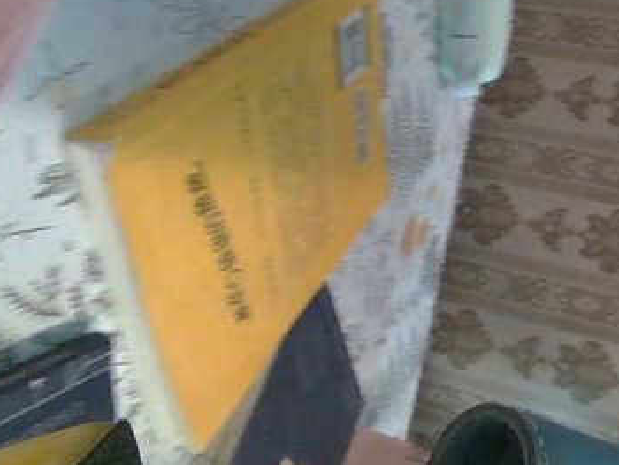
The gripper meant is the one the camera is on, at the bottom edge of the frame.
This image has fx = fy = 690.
Operator: In this image, how far are the gripper's fingertips from the navy book?
a. 332 mm
b. 202 mm
Robot: a
